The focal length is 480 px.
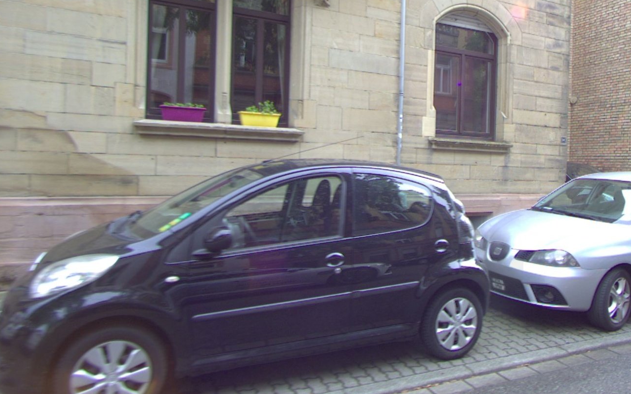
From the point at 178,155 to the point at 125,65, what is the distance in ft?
3.64

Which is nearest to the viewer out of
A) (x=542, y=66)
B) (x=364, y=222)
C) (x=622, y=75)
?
(x=364, y=222)

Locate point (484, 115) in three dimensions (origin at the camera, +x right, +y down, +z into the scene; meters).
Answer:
(2.95, -1.35, 8.03)

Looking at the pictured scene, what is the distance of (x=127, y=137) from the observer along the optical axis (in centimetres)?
559

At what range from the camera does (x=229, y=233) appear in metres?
4.38

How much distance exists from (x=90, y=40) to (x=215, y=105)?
1.43 metres

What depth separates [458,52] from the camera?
774cm

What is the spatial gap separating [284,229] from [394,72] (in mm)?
3262

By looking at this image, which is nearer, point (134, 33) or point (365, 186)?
point (365, 186)

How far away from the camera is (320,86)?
20.7ft

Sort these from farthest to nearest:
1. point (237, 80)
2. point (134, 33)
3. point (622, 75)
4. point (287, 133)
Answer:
point (622, 75), point (237, 80), point (287, 133), point (134, 33)

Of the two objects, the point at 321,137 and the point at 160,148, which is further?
the point at 321,137

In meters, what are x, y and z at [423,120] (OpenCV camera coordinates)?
(1.66, -1.13, 7.18)

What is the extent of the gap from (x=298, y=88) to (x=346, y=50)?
0.87m

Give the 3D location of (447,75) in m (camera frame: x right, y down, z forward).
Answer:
(3.06, -2.72, 10.77)

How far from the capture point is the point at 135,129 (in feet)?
18.5

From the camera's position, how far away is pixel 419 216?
358cm

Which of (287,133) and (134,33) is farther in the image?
(287,133)

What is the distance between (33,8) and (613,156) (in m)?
13.9

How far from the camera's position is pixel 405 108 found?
7.08 metres

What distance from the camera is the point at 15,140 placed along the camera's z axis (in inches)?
207

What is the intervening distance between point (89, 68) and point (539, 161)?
23.0ft

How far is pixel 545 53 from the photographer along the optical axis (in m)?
8.04
